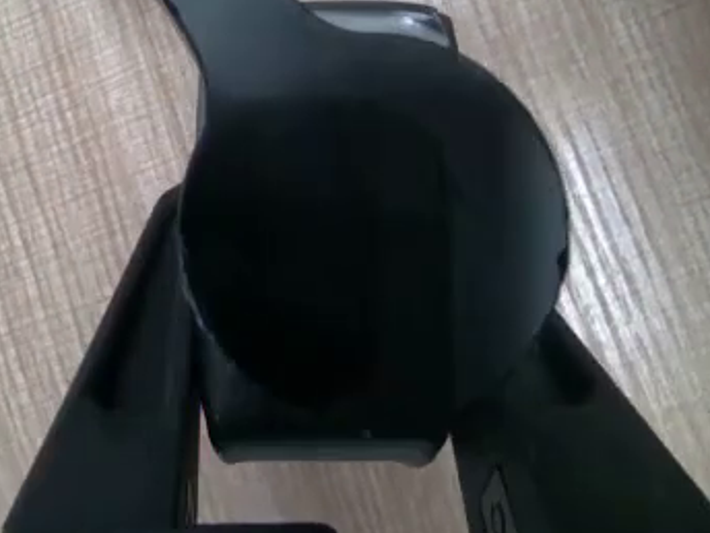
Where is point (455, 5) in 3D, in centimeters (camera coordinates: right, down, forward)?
(2.7, -7.2, 18.8)

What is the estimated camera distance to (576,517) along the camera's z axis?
0.075 metres

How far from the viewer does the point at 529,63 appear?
0.188m

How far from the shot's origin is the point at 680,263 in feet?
0.622

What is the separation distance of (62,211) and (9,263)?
0.023 meters

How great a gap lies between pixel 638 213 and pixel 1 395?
0.187 meters

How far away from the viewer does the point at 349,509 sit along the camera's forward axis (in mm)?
193

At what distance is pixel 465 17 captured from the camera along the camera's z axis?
18.8cm

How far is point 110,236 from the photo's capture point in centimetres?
19.0

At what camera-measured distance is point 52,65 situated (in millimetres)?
188

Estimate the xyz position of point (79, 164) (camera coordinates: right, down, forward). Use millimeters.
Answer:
(-81, -30, 189)

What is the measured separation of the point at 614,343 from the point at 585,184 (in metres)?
0.043

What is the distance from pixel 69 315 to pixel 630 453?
15.7cm

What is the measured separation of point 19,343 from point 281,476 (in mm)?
86

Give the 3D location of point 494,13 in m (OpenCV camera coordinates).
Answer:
(0.037, -0.069, 0.188)

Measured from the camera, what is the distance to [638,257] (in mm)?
190

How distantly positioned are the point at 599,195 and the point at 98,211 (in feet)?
0.457

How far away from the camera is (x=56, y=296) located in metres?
0.190
